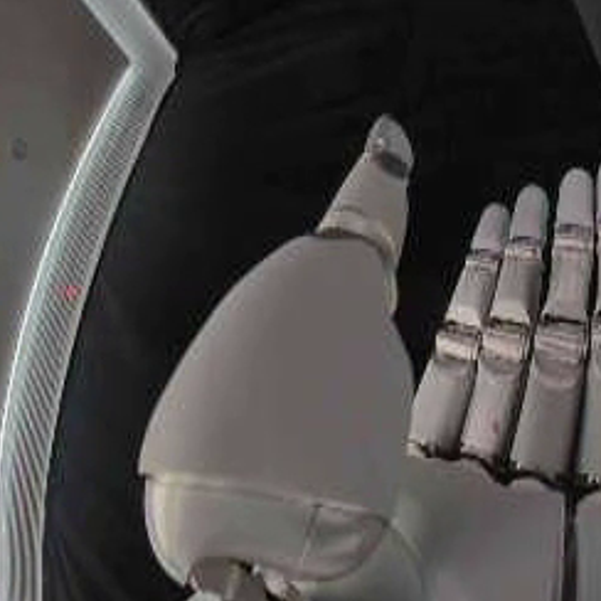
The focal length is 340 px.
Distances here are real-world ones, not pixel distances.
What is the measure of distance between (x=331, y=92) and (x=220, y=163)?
0.45 metres

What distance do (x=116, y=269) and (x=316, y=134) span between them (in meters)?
1.04

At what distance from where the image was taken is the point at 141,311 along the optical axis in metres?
1.25

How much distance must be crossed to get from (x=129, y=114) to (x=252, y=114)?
853 mm

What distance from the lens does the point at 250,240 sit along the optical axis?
99.3 cm

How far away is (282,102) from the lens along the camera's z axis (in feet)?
3.56

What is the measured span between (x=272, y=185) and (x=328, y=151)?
19.4 cm

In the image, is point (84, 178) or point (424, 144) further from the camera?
point (84, 178)

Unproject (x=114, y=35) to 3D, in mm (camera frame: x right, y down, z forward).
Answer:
(-957, -962, 1342)

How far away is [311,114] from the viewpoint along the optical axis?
0.99 meters

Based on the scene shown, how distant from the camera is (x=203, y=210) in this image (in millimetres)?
1165

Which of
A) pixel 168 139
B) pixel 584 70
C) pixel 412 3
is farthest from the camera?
pixel 168 139

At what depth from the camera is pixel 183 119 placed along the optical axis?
1.45 m

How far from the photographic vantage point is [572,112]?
547 millimetres

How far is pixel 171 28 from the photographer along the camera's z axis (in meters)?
1.53

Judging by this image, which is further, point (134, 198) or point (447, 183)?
point (134, 198)

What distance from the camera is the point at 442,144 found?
725 millimetres

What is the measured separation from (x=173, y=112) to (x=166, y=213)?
0.52m

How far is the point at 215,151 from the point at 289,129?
13.61 inches

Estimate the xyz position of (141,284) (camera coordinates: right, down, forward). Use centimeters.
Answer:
(-62.9, -4.0, 128.8)

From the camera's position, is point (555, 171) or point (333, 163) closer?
point (555, 171)

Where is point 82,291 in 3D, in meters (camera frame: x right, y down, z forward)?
(-1.107, -0.013, 1.567)

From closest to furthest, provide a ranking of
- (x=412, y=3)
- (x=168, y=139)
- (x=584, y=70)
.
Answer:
(x=584, y=70) → (x=412, y=3) → (x=168, y=139)
